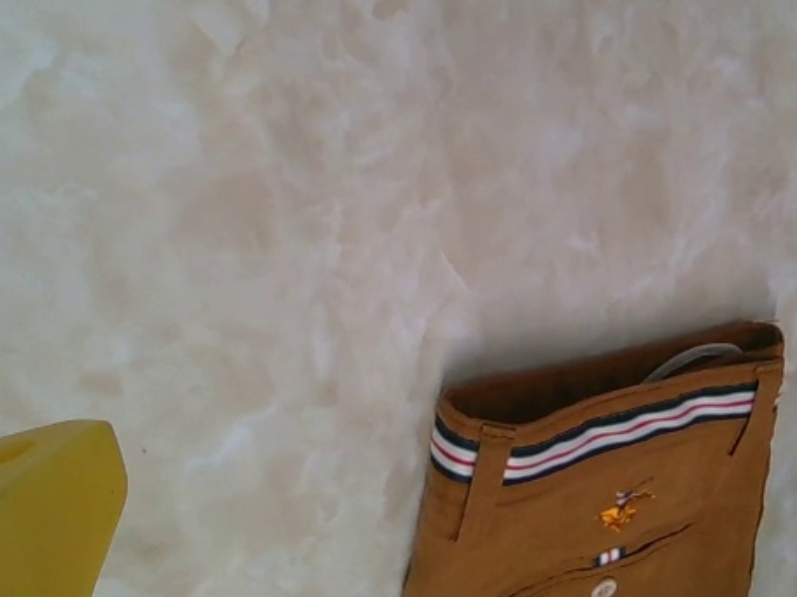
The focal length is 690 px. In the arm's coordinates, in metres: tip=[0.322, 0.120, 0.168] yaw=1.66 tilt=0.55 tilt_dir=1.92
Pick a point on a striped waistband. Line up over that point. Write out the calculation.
Striped waistband: pixel (603, 435)
Going straight down, the gripper lands at: (219, 182)
Gap right in the image: about 0.143 m
Gap up in the image: about -0.126 m
Image right, in the arm's axes = (cos(yaw), sin(yaw)) = (cos(1.66), sin(1.66)) = (-0.089, 0.996)
Image up, in the arm's axes = (-sin(yaw), cos(yaw)) = (-0.996, -0.089)
Move = gap right * image right + gap up * image up = 0.143 * (-0.089, 0.996) + (-0.126) * (-0.996, -0.089) = (0.113, 0.154) m
New position = tip + move = (0.322, 0.120) + (0.113, 0.154) = (0.435, 0.274) m
Distance to move = sqrt(0.113^2 + 0.154^2) = 0.191 m
Lined up before moving (within 0.02 m)? 0.191 >= 0.02, so no
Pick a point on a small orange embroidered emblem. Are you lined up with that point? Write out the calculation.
Small orange embroidered emblem: pixel (615, 519)
Going straight down, the gripper lands at: (219, 182)
Gap right in the image: about 0.160 m
Gap up in the image: about -0.184 m
Image right, in the arm's axes = (cos(yaw), sin(yaw)) = (cos(1.66), sin(1.66)) = (-0.089, 0.996)
Image up, in the arm's axes = (-sin(yaw), cos(yaw)) = (-0.996, -0.089)
Move = gap right * image right + gap up * image up = 0.160 * (-0.089, 0.996) + (-0.184) * (-0.996, -0.089) = (0.169, 0.176) m
New position = tip + move = (0.322, 0.120) + (0.169, 0.176) = (0.491, 0.296) m
Distance to move = sqrt(0.169^2 + 0.176^2) = 0.244 m
Lined up (within 0.02 m)? 0.244 >= 0.02, so no
